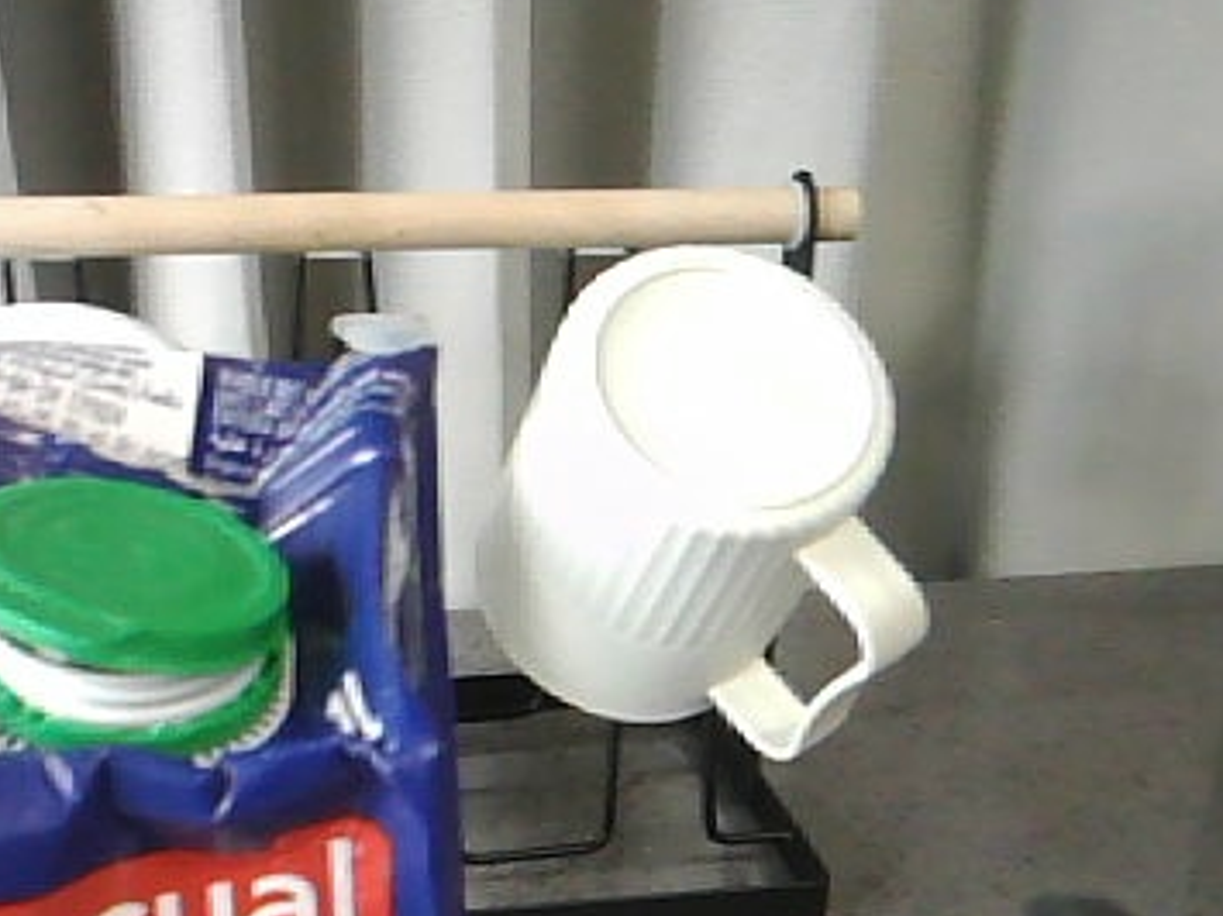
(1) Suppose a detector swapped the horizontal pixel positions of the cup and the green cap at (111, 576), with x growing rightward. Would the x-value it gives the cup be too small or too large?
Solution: too small
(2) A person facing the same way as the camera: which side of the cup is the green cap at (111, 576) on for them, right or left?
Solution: left
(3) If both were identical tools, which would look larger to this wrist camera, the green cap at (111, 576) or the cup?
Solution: the green cap
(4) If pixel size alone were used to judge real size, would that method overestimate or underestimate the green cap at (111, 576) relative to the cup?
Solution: overestimate
